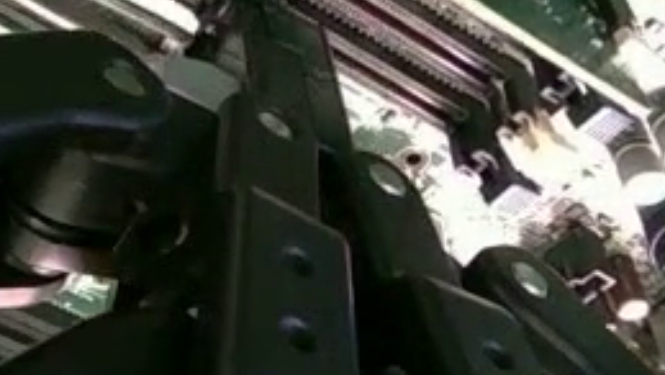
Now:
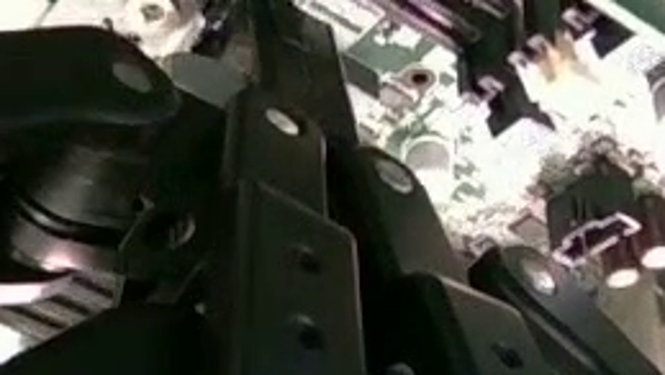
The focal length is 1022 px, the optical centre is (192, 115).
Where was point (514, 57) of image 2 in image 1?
[501, 132]
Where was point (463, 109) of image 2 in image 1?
[456, 183]
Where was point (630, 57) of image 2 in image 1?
[600, 127]
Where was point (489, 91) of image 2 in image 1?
[480, 162]
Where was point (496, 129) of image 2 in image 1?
[489, 196]
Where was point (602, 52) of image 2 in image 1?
[576, 123]
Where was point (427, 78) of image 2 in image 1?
[420, 159]
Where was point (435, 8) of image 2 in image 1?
[427, 93]
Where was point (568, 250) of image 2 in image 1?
hidden
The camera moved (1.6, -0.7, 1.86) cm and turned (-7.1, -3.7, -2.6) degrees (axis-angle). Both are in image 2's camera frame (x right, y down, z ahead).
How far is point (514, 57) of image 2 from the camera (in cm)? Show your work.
Match in image 1: (501, 132)
Lens distortion: small
Corrected for the turn = (501, 132) rotated by (7.1, 3.7, 2.6) degrees = (578, 20)
Disparity in x = 578 - 514 = 64 px
Pixels from centre = 578 - 192 = 386 px
Depth = (focal length * move right - pixels from centre * move ahead) / disparity = (1022 * 1.6 - 386 * 1.86) / 64 = (1635.2 - 717.96) / 64 = 917.24 / 64 = 14.3 cm
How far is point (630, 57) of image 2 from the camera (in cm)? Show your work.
Match in image 1: (600, 127)
Lens distortion: small
Corrected for the turn = (600, 127) rotated by (7.1, 3.7, 2.6) degrees = (683, 19)
Disparity in x = 683 - 630 = 53 px
Pixels from centre = 683 - 192 = 491 px
Depth = (focal length * move right - pixels from centre * move ahead) / disparity = (1022 * 1.6 - 491 * 1.86) / 53 = (1635.2 - 913.26) / 53 = 721.94 / 53 = 13.6 cm
